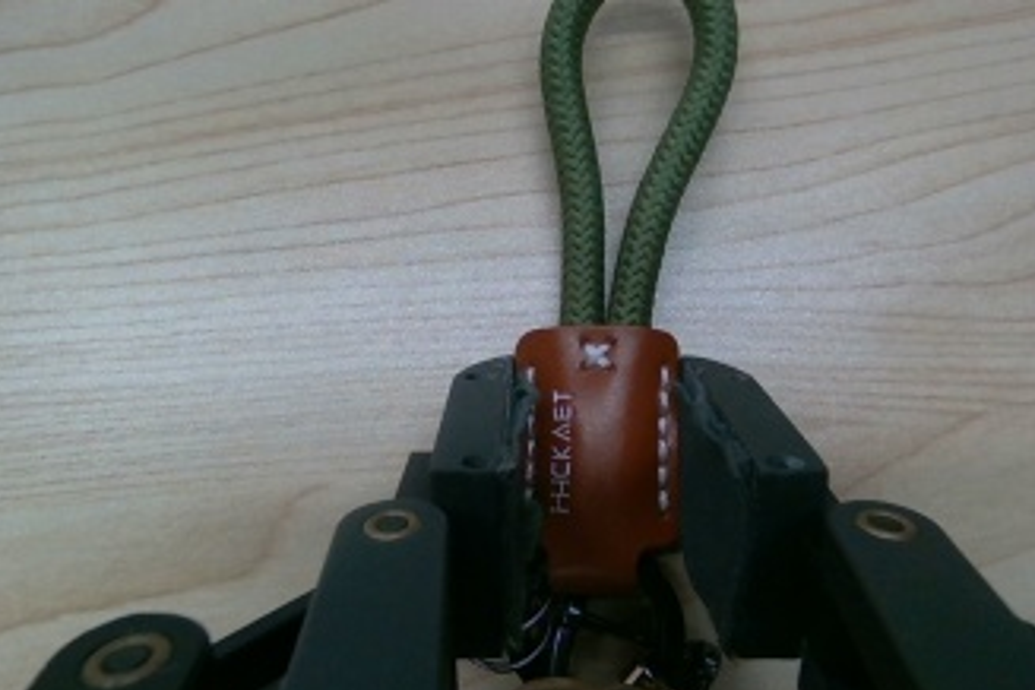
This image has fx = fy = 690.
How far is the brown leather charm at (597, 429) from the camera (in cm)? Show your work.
Real size ≈ 3.3 cm
Edge pixels: (596, 326), (601, 592)
Size in the image = √((601 − 596)² + (592 − 326)²) = 266 px
Distance from the camera = focal length × real size / size in the image = 690 × 3.3 / 266 = 8.6 cm
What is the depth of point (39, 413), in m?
0.113
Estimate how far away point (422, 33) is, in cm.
12.1
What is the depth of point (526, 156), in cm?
11.8
